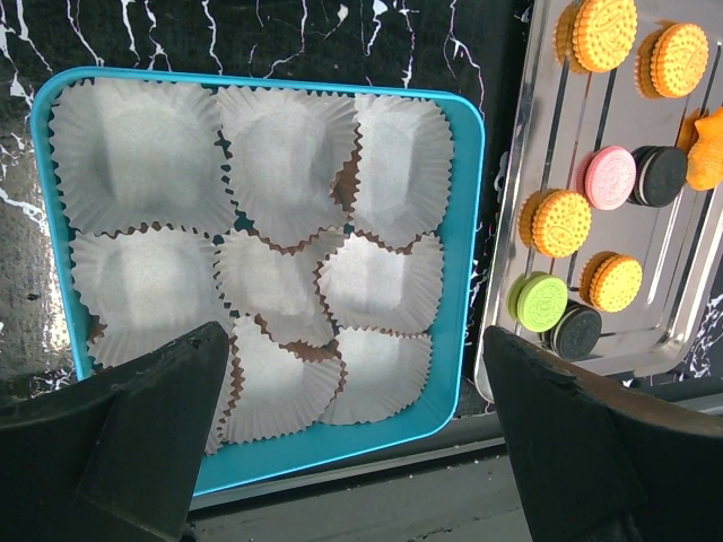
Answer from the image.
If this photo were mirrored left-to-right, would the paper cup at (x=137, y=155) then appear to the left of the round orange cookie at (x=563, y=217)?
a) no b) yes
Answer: a)
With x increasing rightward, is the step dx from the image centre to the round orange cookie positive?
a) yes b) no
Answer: a)
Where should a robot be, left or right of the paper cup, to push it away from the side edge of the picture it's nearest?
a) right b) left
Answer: b)
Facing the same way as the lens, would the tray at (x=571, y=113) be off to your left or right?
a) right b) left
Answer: a)
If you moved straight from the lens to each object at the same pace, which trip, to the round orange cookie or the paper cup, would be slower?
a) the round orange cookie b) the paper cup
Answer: a)
